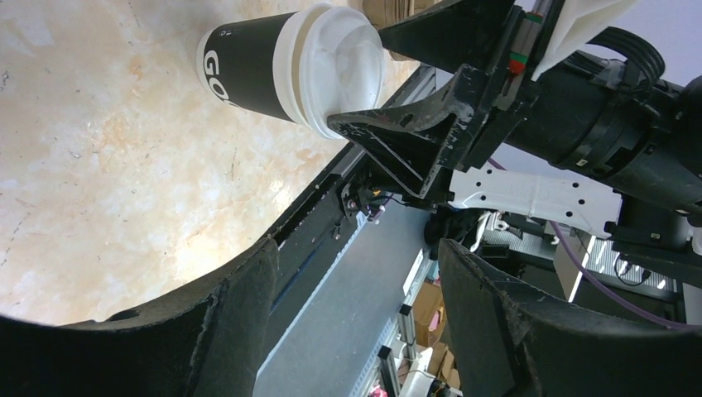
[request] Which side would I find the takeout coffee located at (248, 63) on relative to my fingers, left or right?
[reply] Left
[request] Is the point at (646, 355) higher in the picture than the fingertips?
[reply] No
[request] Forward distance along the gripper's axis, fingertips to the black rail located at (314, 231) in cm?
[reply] About 20.2 centimeters
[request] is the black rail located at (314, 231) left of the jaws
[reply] Yes
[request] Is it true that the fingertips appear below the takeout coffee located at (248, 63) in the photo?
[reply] Yes
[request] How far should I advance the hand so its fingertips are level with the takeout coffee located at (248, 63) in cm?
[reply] About 15.0 centimeters
